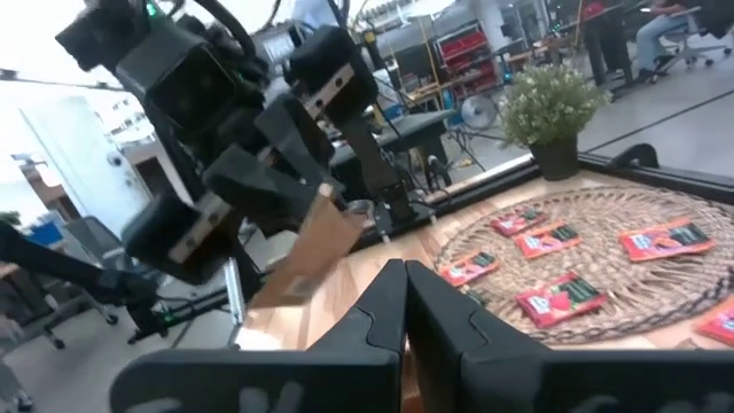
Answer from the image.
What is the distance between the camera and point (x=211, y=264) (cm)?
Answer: 23.9 cm
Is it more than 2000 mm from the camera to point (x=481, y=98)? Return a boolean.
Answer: true
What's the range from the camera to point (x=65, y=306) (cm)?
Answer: 365.5 cm
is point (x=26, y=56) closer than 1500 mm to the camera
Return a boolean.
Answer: false
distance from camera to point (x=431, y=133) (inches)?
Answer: 50.6 in
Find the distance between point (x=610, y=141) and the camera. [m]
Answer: 2.959 m
